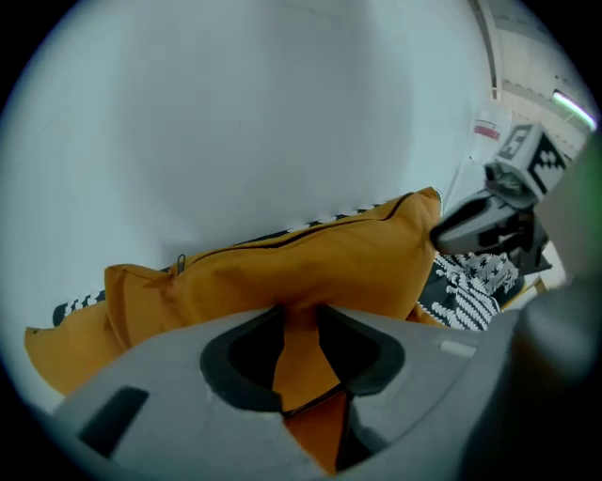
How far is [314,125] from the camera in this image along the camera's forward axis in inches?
7.23

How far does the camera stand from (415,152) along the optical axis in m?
0.33

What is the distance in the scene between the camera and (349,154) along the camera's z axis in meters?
0.24

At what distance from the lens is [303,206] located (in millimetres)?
262

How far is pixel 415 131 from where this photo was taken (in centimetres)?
27.6

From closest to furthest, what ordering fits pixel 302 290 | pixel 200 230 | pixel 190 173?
pixel 302 290 → pixel 190 173 → pixel 200 230

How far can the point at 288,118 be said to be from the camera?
0.16 meters

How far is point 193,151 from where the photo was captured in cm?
13.5

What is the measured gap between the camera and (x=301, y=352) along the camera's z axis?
10.0 cm

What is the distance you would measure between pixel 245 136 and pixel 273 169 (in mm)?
61

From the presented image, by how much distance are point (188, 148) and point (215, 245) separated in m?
0.15

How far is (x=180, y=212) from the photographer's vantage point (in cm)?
16.7

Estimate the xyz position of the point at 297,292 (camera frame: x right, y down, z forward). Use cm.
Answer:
(-0.3, 4.1, 10.2)

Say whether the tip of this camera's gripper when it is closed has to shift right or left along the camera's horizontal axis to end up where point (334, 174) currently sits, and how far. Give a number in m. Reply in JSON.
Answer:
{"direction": "right", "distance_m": 0.054}

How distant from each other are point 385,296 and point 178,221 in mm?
276

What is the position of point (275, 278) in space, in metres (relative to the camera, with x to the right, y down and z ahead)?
(-0.020, 0.030, 0.102)

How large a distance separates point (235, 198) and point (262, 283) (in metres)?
0.15

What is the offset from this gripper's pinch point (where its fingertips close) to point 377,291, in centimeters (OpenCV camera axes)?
(5.8, -0.7, 0.0)

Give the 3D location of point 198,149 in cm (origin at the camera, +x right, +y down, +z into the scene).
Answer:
(-13.0, -11.2, 13.7)

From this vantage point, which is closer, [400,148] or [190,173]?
[190,173]

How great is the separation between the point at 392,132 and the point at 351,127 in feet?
0.45

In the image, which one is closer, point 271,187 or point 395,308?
point 395,308

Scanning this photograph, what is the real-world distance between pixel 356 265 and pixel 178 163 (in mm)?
234

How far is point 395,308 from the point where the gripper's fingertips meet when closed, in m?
0.08

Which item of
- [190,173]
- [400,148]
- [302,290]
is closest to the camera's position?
[302,290]

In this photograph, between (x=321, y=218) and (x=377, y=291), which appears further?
(x=321, y=218)
